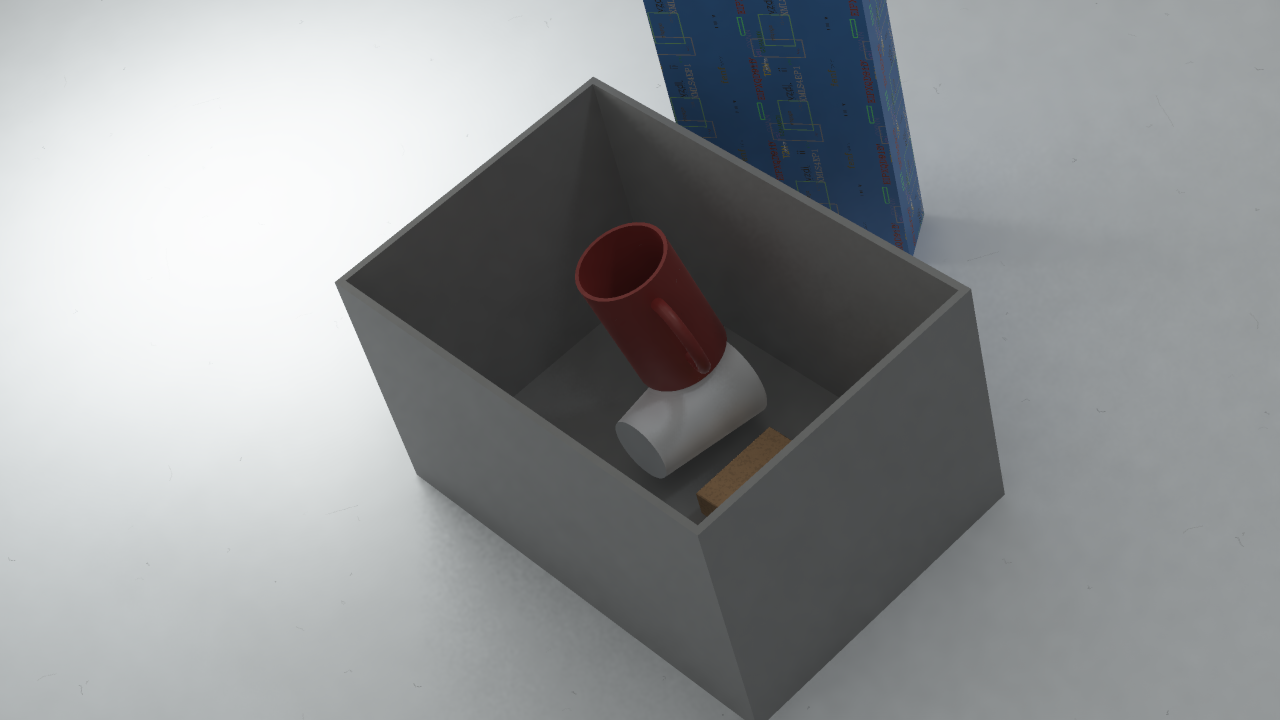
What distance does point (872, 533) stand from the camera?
5.746ft

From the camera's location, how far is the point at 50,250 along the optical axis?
2260mm

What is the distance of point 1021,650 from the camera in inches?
69.37

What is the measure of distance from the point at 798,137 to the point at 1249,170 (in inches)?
14.53

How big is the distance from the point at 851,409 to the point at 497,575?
367mm

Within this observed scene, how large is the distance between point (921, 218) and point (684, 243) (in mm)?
208

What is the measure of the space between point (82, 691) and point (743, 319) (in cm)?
57.8

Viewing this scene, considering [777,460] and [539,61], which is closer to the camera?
[777,460]

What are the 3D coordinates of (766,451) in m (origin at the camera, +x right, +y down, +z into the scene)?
(0.094, 0.068, 1.894)

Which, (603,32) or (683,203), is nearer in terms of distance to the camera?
(683,203)

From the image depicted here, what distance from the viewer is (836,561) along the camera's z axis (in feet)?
5.69

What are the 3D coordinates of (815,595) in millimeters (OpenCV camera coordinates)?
(120, 161, 1736)

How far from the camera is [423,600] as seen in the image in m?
1.90

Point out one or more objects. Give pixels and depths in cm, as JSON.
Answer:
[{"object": "mug", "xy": [652, 313], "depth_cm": 182.3}]

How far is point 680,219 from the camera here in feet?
6.42

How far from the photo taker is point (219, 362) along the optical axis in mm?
2119

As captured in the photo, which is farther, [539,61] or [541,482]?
[539,61]

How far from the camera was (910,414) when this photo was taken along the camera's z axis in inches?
67.55
